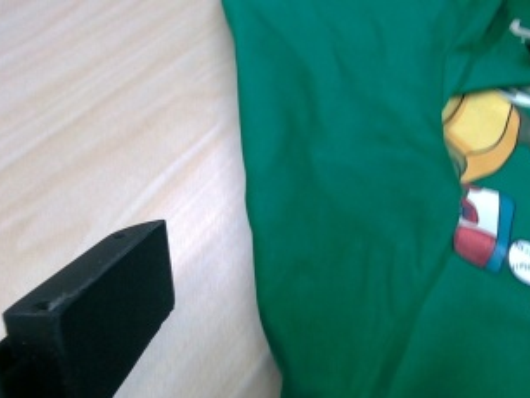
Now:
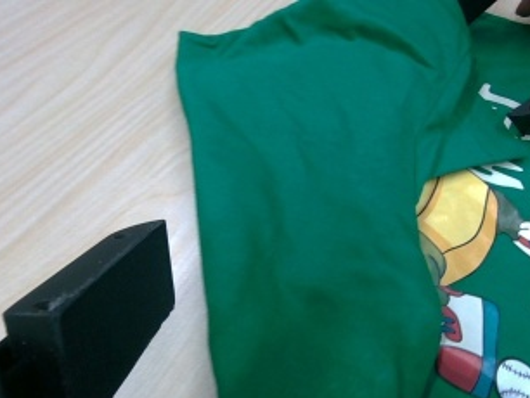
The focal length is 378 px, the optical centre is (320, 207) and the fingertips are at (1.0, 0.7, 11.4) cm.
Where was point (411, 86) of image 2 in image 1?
[443, 6]
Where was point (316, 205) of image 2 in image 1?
[349, 101]
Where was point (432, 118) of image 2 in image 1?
[461, 39]
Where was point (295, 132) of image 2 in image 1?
[332, 39]
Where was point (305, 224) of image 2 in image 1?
[339, 114]
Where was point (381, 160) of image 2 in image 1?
[411, 70]
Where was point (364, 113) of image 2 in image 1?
[398, 28]
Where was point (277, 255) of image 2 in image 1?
[312, 136]
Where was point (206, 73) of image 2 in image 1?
out of view
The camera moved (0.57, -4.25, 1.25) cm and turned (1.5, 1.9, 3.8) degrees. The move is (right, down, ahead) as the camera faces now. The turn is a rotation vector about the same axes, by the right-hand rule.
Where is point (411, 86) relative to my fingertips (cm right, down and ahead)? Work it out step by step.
In image 1: (443, 6)
Lens distortion: small
Without the rotation = (443, 6) rotated by (-1.5, -1.9, -3.8) degrees = (415, 13)
Parallax in y = 13 - 86 = -73 px
Pixels from centre = 13 - 207 = -194 px
Depth = (focal length * move down - pixels from centre * move ahead) / parallax = (378 * (-4.25) - (-194) * 1.25) / (-73) = (-1606.5 - (-242.5)) / (-73) = -1364 / (-73) = 18.7 cm
Right of the camera = (x - centre x) * depth / focal length = (411 - 320) * 18.7 / 378 = 4.5 cm
Down from the camera = (y - centre y) * depth / focal length = (86 - 207) * 18.7 / 378 = -6.0 cm
Offset = (right, down, depth) - fingertips = (4.5, -6.0, 18.7) - (1.0, 0.7, 11.4) = (3.5, -6.7, 7.3) cm
Is that point where the fingertips would close? no
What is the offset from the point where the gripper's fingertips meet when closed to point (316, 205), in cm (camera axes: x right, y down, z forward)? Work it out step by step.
In image 1: (349, 101)
Lens distortion: small
Without the rotation = (349, 101) rotated by (-1.5, -1.9, -3.8) degrees = (330, 111)
Parallax in y = 111 - 205 = -94 px
Pixels from centre = 111 - 207 = -96 px
Depth = (focal length * move down - pixels from centre * move ahead) / parallax = (378 * (-4.25) - (-96) * 1.25) / (-94) = (-1606.5 - (-120)) / (-94) = -1486.5 / (-94) = 15.8 cm
Right of the camera = (x - centre x) * depth / focal length = (316 - 320) * 15.8 / 378 = -0.2 cm
Down from the camera = (y - centre y) * depth / focal length = (205 - 207) * 15.8 / 378 = -0.1 cm
Offset = (right, down, depth) - fingertips = (-0.2, -0.1, 15.8) - (1.0, 0.7, 11.4) = (-1.2, -0.8, 4.4) cm
Is that point where the fingertips would close? no
